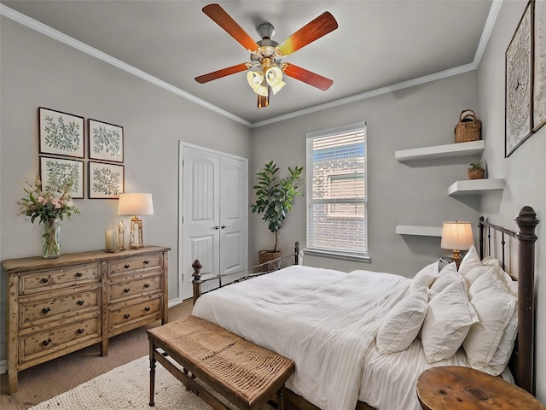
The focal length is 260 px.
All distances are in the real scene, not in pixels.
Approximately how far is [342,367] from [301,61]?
286 cm

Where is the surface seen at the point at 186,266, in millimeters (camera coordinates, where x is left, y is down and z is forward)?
(1244, 877, 3750)

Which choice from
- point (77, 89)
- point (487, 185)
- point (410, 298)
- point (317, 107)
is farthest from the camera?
point (317, 107)

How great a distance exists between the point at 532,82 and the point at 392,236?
2.38 metres

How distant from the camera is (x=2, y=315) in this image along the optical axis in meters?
2.13

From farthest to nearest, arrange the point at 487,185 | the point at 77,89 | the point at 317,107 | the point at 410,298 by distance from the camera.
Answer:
the point at 317,107
the point at 77,89
the point at 487,185
the point at 410,298

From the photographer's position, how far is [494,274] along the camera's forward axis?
1.57m

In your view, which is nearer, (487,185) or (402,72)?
(487,185)

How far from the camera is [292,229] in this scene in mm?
4363

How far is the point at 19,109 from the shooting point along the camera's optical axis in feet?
7.45

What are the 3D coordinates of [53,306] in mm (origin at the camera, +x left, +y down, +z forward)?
(1749, 805, 2078)

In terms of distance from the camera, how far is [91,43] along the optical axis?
8.60ft

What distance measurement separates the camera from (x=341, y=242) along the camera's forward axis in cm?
387

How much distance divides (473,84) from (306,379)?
11.3 ft

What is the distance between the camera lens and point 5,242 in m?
2.19

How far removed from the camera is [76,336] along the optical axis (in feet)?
7.26

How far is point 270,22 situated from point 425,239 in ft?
9.50

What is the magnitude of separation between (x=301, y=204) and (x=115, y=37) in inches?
122

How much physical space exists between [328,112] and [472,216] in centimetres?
234

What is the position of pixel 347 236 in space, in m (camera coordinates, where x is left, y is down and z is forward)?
(-1.09, 0.46, 3.82)

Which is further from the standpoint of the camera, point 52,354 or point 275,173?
point 275,173

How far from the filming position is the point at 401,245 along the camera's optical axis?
11.0 ft

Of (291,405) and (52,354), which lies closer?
(291,405)
